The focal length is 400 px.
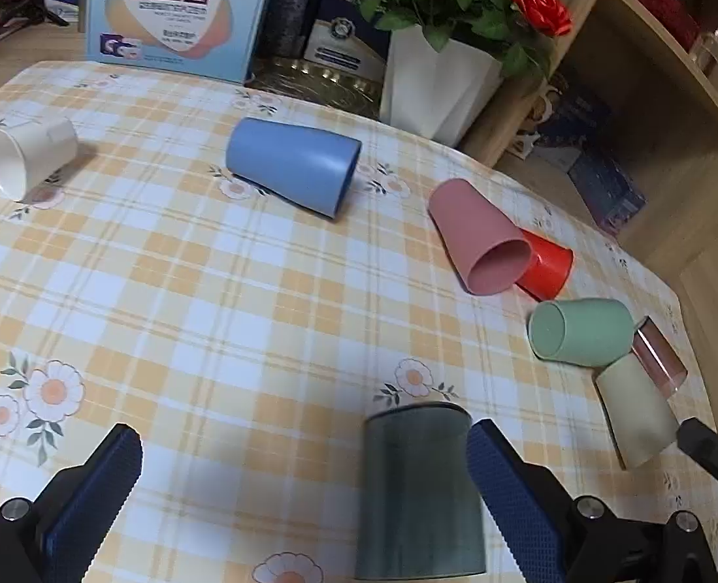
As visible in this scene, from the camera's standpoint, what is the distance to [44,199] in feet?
0.823

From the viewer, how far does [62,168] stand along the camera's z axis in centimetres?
27.7

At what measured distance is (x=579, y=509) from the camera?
0.222 feet

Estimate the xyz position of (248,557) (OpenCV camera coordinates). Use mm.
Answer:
(-54, 140, 173)

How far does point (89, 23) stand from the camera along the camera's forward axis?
0.405 m

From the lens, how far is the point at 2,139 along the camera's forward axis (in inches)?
8.18

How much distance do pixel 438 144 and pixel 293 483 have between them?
1.536ft

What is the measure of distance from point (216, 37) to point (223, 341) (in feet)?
1.532

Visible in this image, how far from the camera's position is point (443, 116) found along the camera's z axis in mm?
494

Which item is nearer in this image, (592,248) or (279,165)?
(279,165)

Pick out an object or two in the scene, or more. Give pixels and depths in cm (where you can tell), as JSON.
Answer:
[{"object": "flower vase", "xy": [435, 85], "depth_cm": 45.6}, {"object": "dark teal translucent cup", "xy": [419, 496]}, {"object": "box", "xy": [180, 3], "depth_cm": 41.3}]

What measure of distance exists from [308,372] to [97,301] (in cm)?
14.9

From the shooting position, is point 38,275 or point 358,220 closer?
point 38,275

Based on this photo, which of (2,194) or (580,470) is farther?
(580,470)

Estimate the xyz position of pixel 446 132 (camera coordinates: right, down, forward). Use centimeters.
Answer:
(12.6, -21.9, 51.9)

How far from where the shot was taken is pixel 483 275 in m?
0.383

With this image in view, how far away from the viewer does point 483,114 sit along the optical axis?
0.523 metres

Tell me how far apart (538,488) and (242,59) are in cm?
60.3
